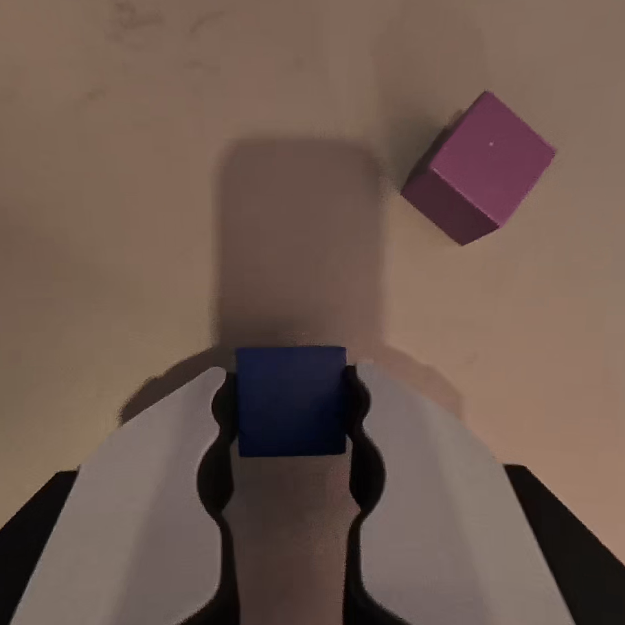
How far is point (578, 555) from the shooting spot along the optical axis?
0.245ft

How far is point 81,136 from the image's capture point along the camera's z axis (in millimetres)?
161

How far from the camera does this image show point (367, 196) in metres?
0.171

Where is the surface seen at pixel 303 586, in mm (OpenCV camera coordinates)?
(-3, 84, 157)

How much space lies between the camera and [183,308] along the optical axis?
0.160 m

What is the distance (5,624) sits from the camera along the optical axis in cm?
6.2

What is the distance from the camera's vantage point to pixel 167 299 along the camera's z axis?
0.160m

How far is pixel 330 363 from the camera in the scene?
12.5cm

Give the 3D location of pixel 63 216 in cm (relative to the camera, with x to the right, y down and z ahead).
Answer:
(-6.9, -2.5, 15.8)

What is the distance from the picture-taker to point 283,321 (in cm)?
16.4

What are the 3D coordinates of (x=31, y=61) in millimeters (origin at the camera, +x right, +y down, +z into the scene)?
(-76, -66, 161)

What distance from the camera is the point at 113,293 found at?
0.158m
